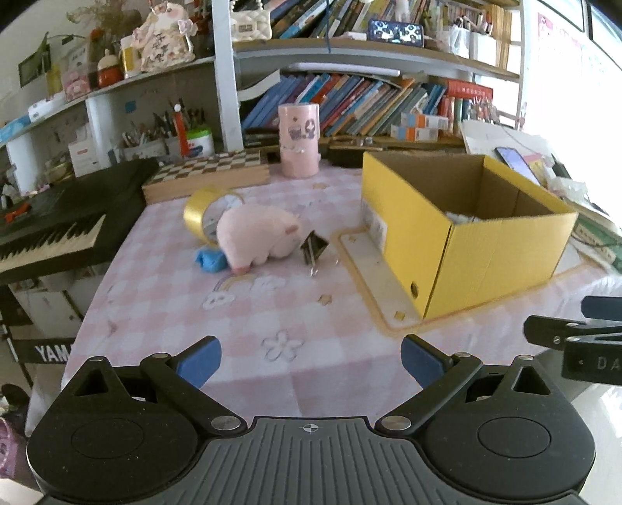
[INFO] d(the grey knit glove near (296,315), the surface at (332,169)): Not visible
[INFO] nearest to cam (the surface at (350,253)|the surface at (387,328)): The surface at (387,328)
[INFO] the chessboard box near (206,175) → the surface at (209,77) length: 48.4 cm
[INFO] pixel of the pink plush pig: (259,237)
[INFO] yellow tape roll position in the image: (202,212)
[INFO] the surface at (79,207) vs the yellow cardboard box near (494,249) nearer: The yellow cardboard box near (494,249)
